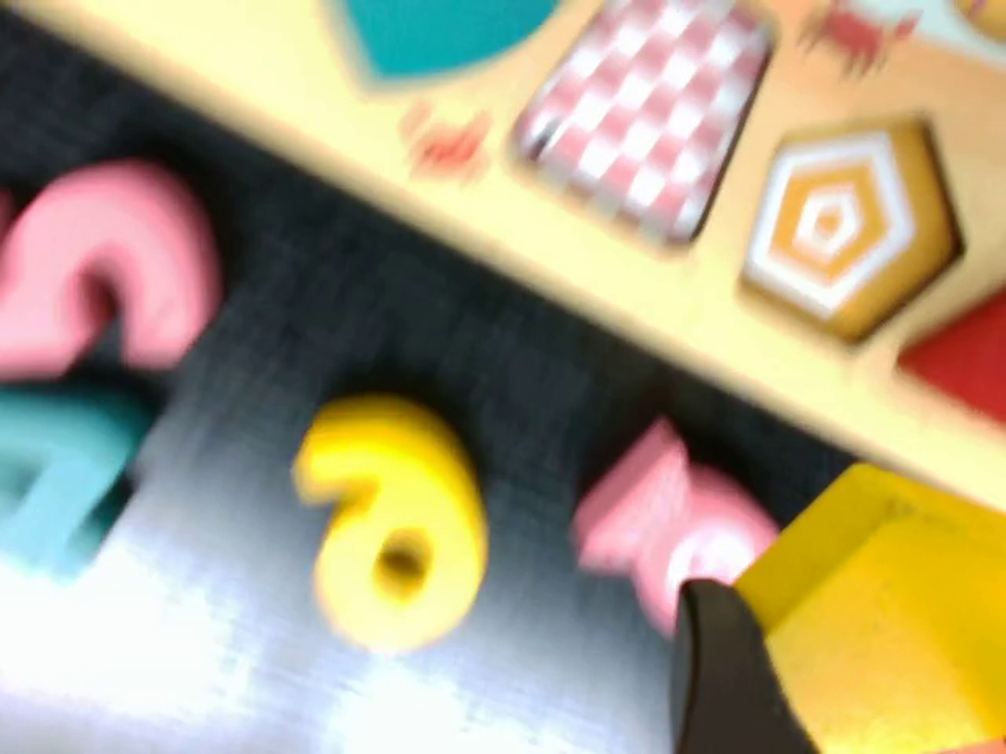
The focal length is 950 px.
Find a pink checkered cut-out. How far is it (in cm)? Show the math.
Location: (634, 121)
Endpoints: (572, 51), (734, 139)
Apparent size = √((734 - 572)² + (139 - 51)²) = 184 px
Physical size ≈ 2.9 cm
Depth = focal length · physical size / apparent size = 950 · 2.9 / 184 = 15.0 cm
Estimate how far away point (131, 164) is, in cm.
14.6
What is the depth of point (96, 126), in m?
0.144
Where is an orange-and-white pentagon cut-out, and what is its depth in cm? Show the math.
Location: (854, 228)
Endpoints: (748, 252), (952, 215)
Apparent size = √((952 - 748)² + (252 - 215)²) = 207 px
Physical size ≈ 3.3 cm
Depth = focal length · physical size / apparent size = 950 · 3.3 / 207 = 15.1 cm
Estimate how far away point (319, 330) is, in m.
0.157
